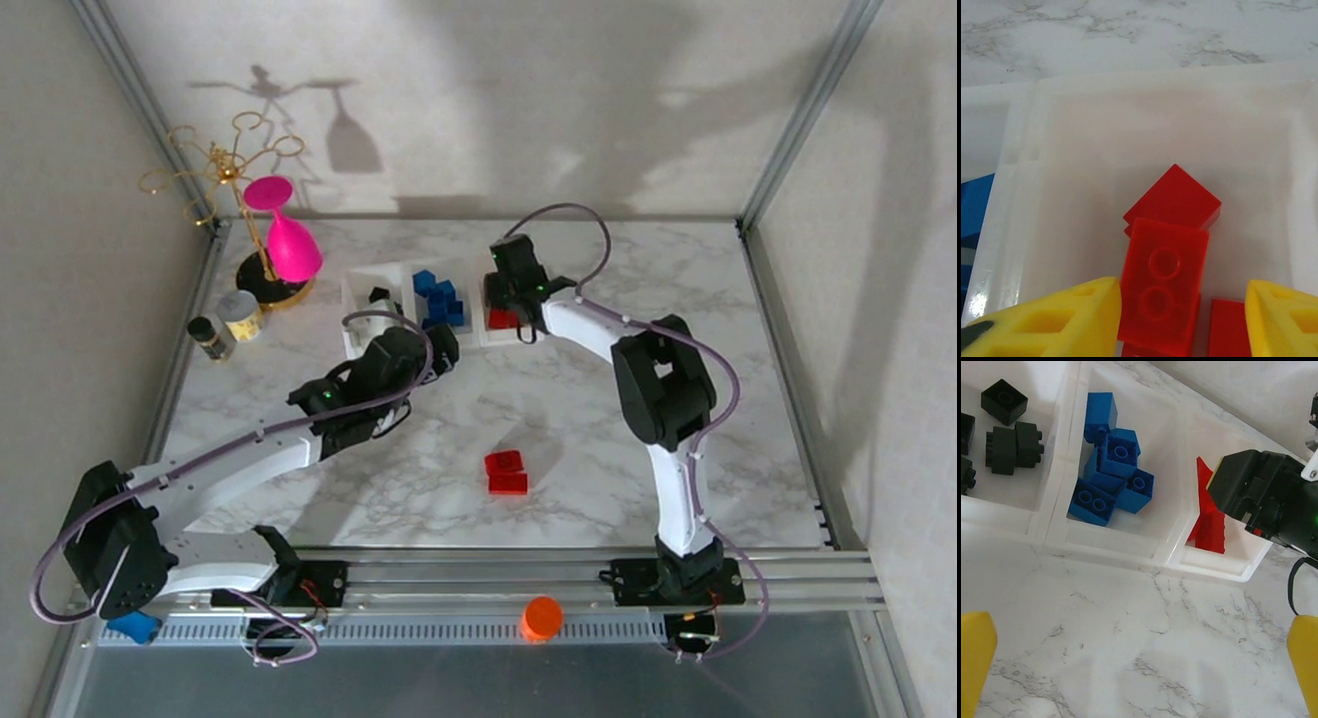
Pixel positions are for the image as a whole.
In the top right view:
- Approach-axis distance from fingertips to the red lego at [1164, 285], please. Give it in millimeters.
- 14 millimeters
